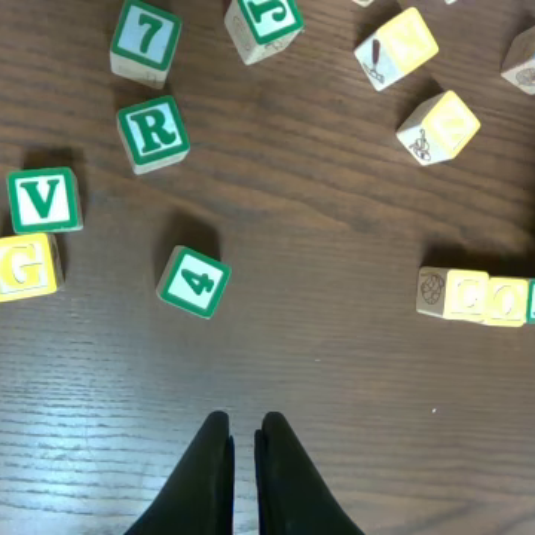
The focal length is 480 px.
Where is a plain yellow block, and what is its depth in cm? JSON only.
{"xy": [507, 306], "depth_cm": 30.0}
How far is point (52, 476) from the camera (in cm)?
27.2
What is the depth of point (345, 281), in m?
0.307
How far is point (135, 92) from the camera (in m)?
0.272
